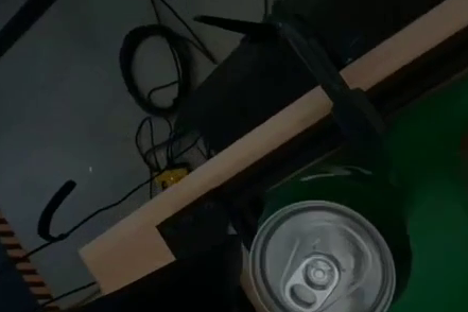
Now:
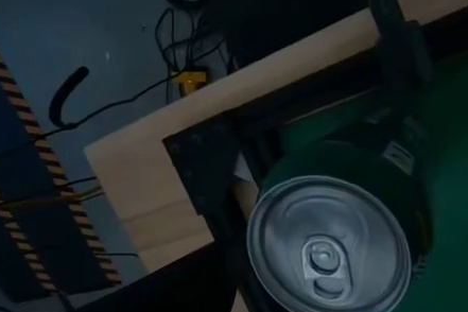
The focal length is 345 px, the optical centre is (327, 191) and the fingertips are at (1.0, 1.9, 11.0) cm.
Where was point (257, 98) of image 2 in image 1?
[239, 172]
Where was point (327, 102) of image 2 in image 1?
[300, 166]
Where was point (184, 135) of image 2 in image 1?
[176, 218]
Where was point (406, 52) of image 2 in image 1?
[357, 113]
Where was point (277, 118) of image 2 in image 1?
[259, 187]
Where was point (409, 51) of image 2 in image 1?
[358, 111]
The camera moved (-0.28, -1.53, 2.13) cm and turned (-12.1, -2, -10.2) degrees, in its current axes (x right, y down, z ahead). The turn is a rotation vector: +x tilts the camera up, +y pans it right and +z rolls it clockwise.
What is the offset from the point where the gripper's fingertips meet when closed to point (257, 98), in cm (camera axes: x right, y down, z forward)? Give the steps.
In image 1: (239, 172)
Lens distortion: small
Without the rotation = (239, 172) rotated by (12.1, 2, 10.2) degrees = (260, 83)
Shift in y = 83 - 98 = -15 px
Pixels from centre = 83 - 191 = -108 px
Depth = (focal length * move down - pixels from centre * move ahead) / shift = (345 * (-1.53) - (-108) * 2.13) / (-15) = (-527.85 - (-230.04)) / (-15) = -297.81 / (-15) = 19.9 cm
Right of the camera = (x - centre x) * depth / focal length = (257 - 327) * 19.9 / 345 = -4.0 cm
Down from the camera = (y - centre y) * depth / focal length = (98 - 191) * 19.9 / 345 = -5.4 cm
Offset = (right, down, depth) - fingertips = (-4.0, -5.4, 19.9) - (1.0, 1.9, 11.0) = (-5.0, -7.3, 8.9) cm
Between the fingers? no
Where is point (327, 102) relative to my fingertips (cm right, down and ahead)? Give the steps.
In image 1: (300, 166)
Lens distortion: small
Without the rotation = (300, 166) rotated by (12.1, 2, 10.2) degrees = (323, 87)
Shift in y = 87 - 102 = -15 px
Pixels from centre = 87 - 191 = -104 px
Depth = (focal length * move down - pixels from centre * move ahead) / shift = (345 * (-1.53) - (-104) * 2.13) / (-15) = (-527.85 - (-221.52)) / (-15) = -306.33 / (-15) = 20.4 cm
Right of the camera = (x - centre x) * depth / focal length = (327 - 327) * 20.4 / 345 = 0.0 cm
Down from the camera = (y - centre y) * depth / focal length = (102 - 191) * 20.4 / 345 = -5.3 cm
Offset = (right, down, depth) - fingertips = (0.0, -5.3, 20.4) - (1.0, 1.9, 11.0) = (-1.0, -7.2, 9.4) cm
Between the fingers? no
